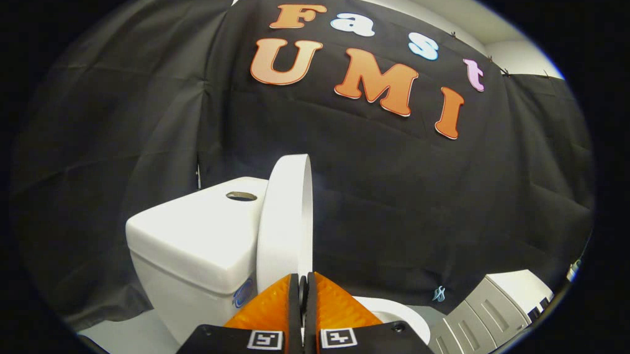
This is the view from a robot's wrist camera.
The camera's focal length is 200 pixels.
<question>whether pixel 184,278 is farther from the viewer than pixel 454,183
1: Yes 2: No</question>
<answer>2</answer>
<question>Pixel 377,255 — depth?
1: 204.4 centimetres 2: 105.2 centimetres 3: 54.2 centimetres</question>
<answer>2</answer>
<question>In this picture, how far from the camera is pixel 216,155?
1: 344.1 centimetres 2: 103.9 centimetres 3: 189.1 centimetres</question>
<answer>2</answer>
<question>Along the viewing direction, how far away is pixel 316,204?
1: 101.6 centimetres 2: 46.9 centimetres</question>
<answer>1</answer>
